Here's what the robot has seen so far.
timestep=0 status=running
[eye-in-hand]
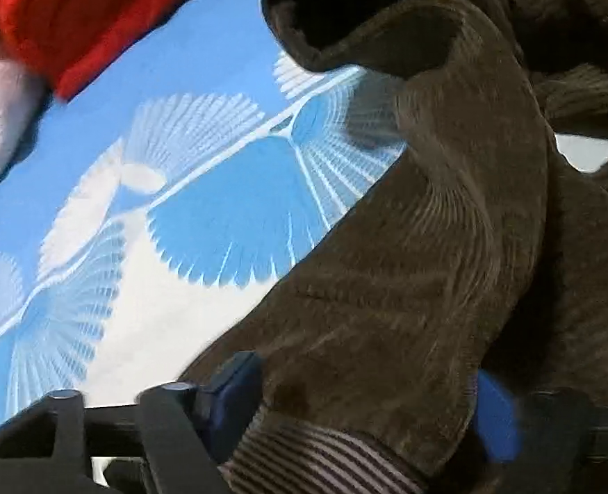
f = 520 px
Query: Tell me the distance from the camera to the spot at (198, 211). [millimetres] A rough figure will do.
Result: 385
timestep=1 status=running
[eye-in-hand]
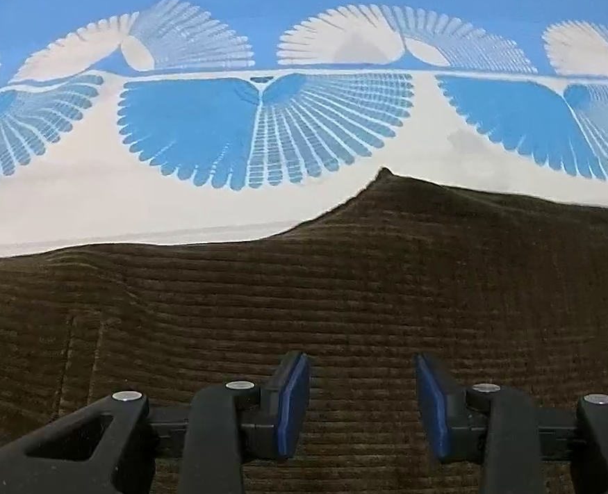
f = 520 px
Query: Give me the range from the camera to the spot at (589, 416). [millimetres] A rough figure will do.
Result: 81
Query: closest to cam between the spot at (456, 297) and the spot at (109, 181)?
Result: spot at (456, 297)
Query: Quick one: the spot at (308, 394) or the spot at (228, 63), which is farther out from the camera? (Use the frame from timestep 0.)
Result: spot at (228, 63)
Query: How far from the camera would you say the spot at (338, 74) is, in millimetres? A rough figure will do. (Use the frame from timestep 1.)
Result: 472
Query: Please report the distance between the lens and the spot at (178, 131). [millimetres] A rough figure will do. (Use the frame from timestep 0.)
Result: 474
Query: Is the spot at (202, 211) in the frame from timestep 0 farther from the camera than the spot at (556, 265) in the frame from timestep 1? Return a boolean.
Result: true
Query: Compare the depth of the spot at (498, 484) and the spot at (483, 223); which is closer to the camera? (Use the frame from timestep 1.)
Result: spot at (498, 484)
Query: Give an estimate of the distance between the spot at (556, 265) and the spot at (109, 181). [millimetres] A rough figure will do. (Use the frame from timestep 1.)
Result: 323
